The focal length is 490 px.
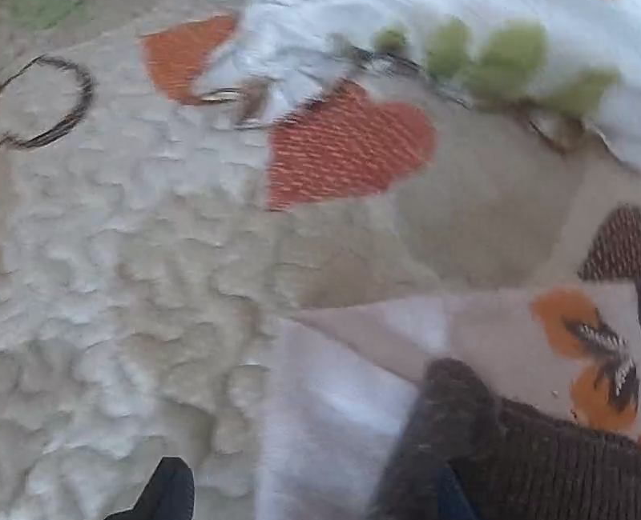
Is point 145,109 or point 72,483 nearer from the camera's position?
point 72,483

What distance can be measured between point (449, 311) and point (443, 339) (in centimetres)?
1.2

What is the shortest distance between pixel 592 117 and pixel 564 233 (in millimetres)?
85

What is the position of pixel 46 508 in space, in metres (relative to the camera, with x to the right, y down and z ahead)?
(-0.094, 0.080, 0.132)

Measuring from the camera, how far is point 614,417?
0.158 metres

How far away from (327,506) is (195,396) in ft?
0.194

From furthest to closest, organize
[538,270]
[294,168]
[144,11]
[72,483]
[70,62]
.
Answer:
[144,11] → [70,62] → [294,168] → [538,270] → [72,483]

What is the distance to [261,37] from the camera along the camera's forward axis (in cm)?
25.4

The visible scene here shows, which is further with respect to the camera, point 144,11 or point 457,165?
point 144,11

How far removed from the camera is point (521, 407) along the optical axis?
0.514 feet

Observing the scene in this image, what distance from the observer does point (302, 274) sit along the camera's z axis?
0.196 m

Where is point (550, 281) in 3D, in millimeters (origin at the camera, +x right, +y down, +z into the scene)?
(99, 6, 197)

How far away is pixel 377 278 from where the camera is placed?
19.7 centimetres

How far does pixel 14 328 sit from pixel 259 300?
0.341ft

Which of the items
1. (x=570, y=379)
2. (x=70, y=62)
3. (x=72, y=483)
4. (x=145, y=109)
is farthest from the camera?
(x=70, y=62)

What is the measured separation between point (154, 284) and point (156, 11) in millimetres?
261

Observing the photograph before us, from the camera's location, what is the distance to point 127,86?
26.9 cm

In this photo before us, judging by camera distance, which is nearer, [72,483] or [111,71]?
[72,483]

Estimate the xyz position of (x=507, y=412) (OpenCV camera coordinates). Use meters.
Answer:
(0.065, 0.051, 0.155)

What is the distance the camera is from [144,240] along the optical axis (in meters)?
0.202

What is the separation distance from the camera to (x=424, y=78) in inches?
10.53

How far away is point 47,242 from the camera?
200 mm

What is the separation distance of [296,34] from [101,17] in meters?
0.198
